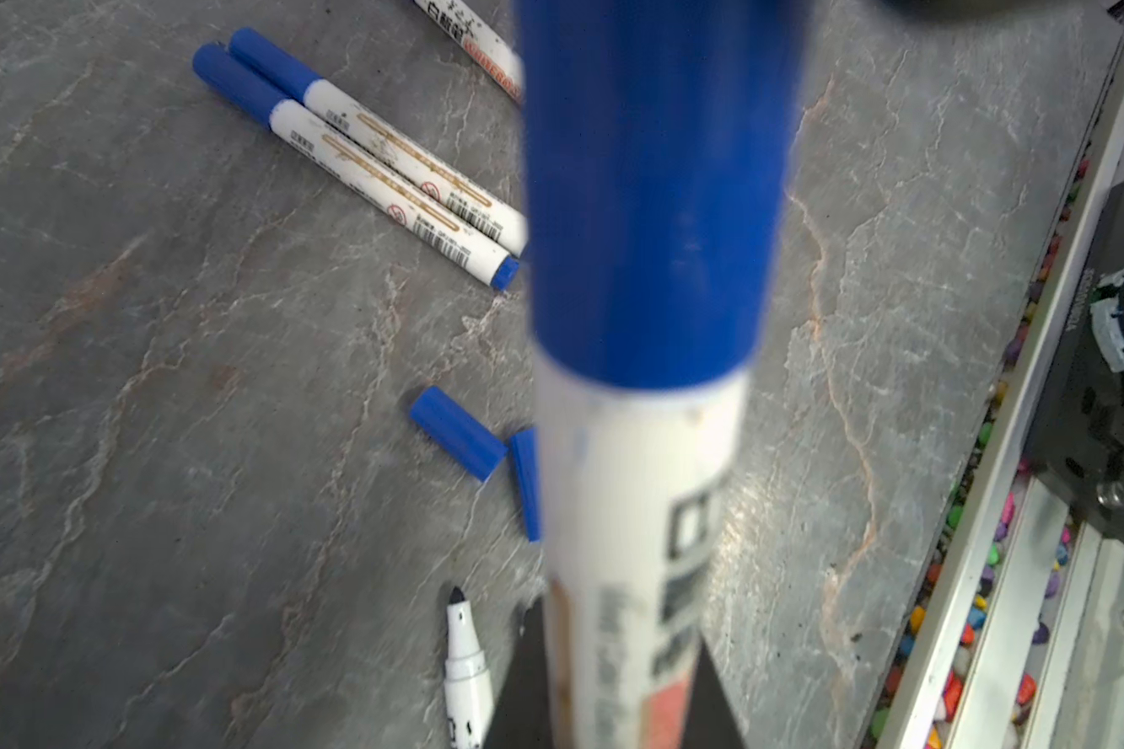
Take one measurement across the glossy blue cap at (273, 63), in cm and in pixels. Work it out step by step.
Physical size ~ 3.4 cm
Opposite edges: (232, 35), (308, 88)
Apparent size = sqrt((308 - 232)**2 + (88 - 35)**2) = 93 px
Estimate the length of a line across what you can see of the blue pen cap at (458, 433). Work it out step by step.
Physical size ~ 3.4 cm
Opposite edges: (418, 398), (497, 467)
Apparent size = sqrt((497 - 418)**2 + (467 - 398)**2) = 105 px
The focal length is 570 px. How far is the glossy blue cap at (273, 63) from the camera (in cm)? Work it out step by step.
Depth = focal length * physical size / apparent size = 570 * 3.4 / 93 = 20.8 cm
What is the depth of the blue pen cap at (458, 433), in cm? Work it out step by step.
Depth = focal length * physical size / apparent size = 570 * 3.4 / 105 = 18.5 cm
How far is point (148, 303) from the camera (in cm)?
18.9
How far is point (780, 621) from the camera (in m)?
0.21
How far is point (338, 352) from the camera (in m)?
0.20
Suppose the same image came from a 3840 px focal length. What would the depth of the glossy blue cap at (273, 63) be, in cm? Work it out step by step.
Depth = focal length * physical size / apparent size = 3840 * 3.4 / 93 = 140.4 cm
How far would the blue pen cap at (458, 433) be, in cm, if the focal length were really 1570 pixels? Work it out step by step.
Depth = focal length * physical size / apparent size = 1570 * 3.4 / 105 = 50.8 cm
